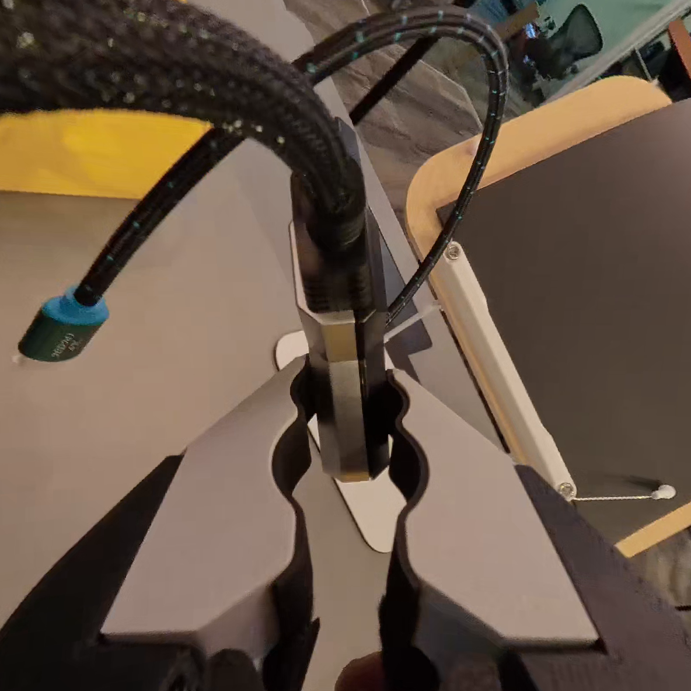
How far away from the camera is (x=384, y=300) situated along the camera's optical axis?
0.364 feet

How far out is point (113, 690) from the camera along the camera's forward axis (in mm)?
51

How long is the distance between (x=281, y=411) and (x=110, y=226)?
0.33 m

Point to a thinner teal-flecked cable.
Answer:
(496, 99)

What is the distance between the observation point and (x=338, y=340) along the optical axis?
0.348ft

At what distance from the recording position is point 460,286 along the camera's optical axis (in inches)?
13.47

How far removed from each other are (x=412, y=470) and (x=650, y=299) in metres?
0.36

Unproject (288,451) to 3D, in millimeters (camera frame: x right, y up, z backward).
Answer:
(-12, -24, -98)

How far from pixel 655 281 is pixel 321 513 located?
1.068ft

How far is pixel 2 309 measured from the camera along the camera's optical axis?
292mm

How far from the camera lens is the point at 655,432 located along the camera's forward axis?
0.35m

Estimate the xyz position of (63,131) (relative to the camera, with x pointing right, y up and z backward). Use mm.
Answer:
(-163, 119, -297)

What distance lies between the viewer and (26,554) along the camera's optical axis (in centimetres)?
23.8

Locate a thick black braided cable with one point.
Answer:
(94, 42)

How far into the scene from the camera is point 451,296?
35.3 centimetres

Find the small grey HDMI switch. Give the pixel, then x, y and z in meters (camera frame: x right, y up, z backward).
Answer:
[344, 425], at (0.000, -0.021, -0.117)
